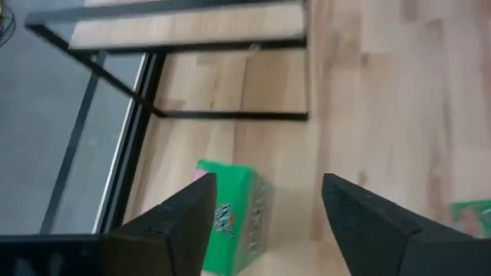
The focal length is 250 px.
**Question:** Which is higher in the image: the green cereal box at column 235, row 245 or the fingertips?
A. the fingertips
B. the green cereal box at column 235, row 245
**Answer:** A

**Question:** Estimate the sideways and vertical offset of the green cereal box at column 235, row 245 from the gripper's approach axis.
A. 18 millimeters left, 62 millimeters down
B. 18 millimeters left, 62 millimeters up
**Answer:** A

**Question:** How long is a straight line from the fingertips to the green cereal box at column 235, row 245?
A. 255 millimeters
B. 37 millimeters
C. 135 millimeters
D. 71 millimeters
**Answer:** D

